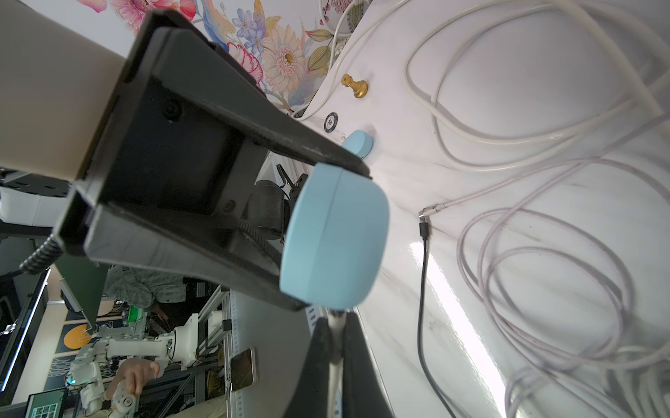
[request] is the blue headset case at 336,235 closer than 120 millimetres to the camera
Answer in JSON.
[reply] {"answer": true}
[request] distance the spot at 141,107 and the spot at 259,72
Use mm. Answer in JSON.
[reply] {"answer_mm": 540}
[request] Is the spot at 259,72 nearer to the camera than the spot at 481,341, or the other way round? Answer in JSON.
[reply] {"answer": "spot at 481,341"}
[request] Tell me how far into the scene the spot at 259,162 sits, measured from the camera. Use mm. Answer in JSON.
[reply] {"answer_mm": 133}
[request] Tell me the distance from the camera to the spot at 504,240. Use mm. Answer in JSON.
[reply] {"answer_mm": 228}
[request] How far away from the viewer does the spot at 566,369 sit, in mm? Answer in JSON.
[reply] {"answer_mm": 183}
[request] Report the point-to-point distance between the blue headset case at 336,235 and the spot at 481,341. Use mm. Answer in JSON.
[reply] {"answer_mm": 255}
